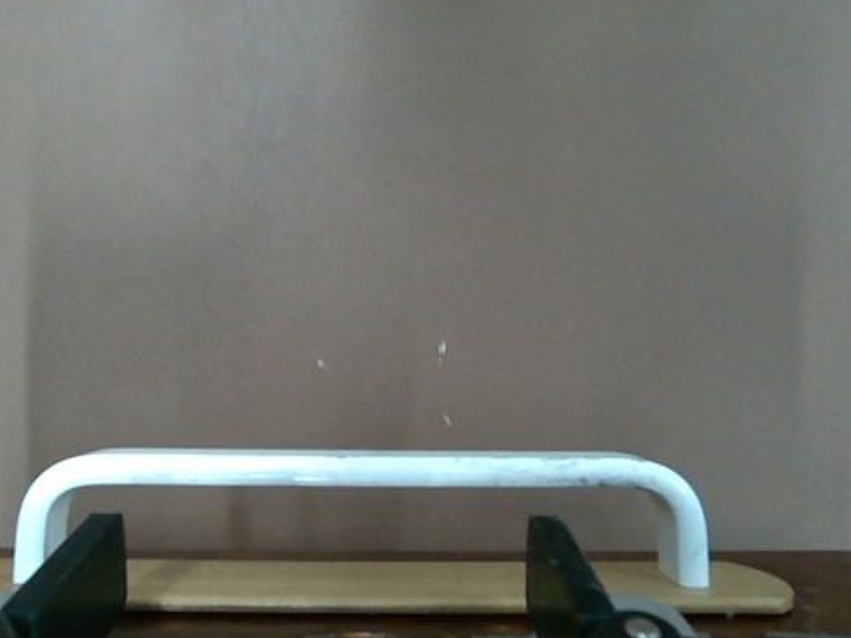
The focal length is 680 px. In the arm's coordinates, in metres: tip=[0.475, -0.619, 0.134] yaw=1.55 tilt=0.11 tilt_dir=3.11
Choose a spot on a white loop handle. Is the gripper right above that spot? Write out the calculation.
White loop handle: pixel (313, 469)
Spot straight below the gripper: (349, 440)
Offset right in the image: about -0.004 m
Offset up in the image: about 0.016 m (measured in the arm's xy plane; from this camera angle, the point appears below the landing spot)
Image right, in the arm's axes = (cos(yaw), sin(yaw)) = (cos(1.55), sin(1.55)) = (0.021, 1.000)
Image up, in the arm's axes = (-sin(yaw), cos(yaw)) = (-1.000, 0.021)
Move = offset right * image right + offset up * image up = -0.004 * (0.021, 1.000) + 0.016 * (-1.000, 0.021) = (-0.016, -0.004) m
New position = tip + move = (0.475, -0.619) + (-0.016, -0.004) = (0.459, -0.623) m
Distance to move = sqrt((-0.016)^2 + (-0.004)^2) = 0.016 m
Lined up (within 0.02 m)? 0.016 < 0.02, so yes
